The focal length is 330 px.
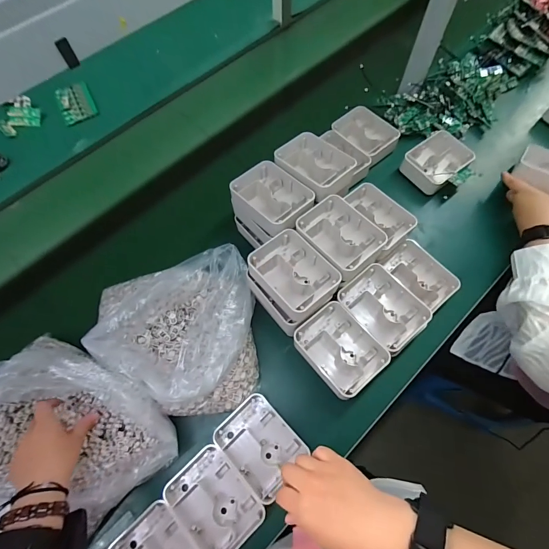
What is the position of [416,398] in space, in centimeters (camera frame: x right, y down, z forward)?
(51.9, 45.4, 119.6)

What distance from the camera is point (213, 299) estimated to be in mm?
559

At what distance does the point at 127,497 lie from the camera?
50.3 cm

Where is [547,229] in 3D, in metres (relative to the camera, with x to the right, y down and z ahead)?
(0.459, -0.075, 0.550)

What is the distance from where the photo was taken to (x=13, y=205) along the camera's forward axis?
28.62 inches

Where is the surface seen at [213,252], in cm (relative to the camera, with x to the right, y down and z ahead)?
(-10.4, -3.8, 56.0)

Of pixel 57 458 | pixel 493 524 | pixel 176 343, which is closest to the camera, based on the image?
pixel 57 458

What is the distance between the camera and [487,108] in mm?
770

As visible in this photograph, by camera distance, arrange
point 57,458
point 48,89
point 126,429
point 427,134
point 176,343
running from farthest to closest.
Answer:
point 48,89 > point 427,134 > point 176,343 > point 126,429 > point 57,458

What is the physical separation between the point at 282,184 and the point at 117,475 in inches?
20.37

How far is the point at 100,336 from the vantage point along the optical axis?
49.4cm

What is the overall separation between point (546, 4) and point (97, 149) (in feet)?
4.001

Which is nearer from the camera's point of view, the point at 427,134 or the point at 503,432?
the point at 427,134

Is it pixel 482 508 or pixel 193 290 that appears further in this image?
pixel 482 508

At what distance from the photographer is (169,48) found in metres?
0.914

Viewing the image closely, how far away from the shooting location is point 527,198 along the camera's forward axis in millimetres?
597

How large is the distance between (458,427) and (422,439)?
12.7 cm

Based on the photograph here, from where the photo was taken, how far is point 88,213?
844mm

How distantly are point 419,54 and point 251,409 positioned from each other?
0.798 meters

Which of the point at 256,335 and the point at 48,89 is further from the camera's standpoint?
the point at 48,89

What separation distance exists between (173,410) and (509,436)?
1087 mm

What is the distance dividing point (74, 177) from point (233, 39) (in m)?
0.629

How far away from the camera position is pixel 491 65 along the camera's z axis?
31.78 inches
